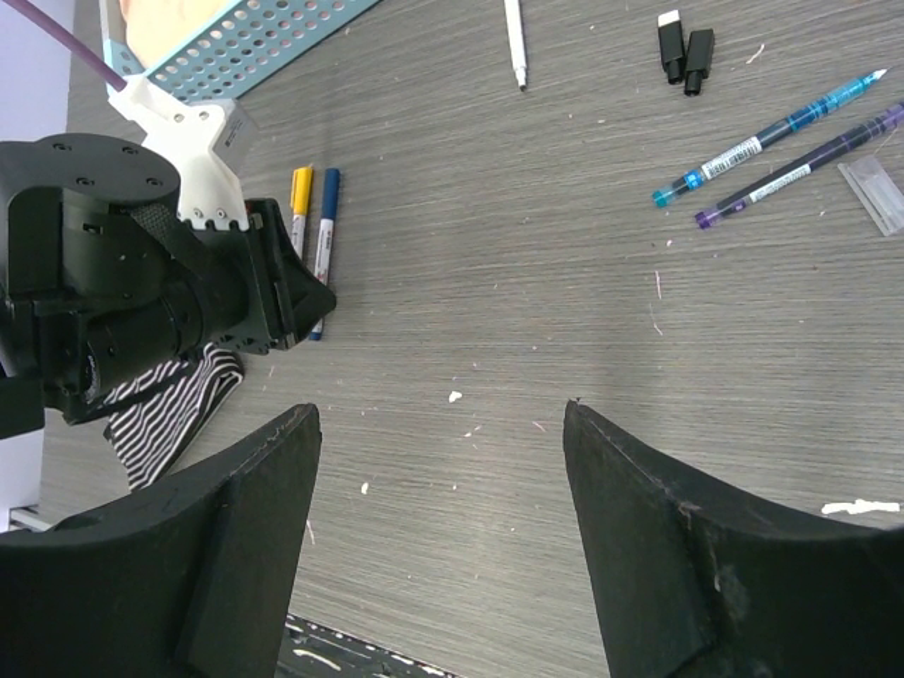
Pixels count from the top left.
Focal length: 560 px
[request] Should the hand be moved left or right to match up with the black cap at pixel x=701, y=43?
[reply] right
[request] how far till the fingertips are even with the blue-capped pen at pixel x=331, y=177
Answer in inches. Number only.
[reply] 12.3
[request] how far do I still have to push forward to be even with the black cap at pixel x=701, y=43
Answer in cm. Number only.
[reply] 24.6
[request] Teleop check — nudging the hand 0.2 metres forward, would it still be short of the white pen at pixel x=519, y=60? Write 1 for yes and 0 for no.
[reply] 1
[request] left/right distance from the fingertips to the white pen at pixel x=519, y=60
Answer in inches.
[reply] 2.1 to the right
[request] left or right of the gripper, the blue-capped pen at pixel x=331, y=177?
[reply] left
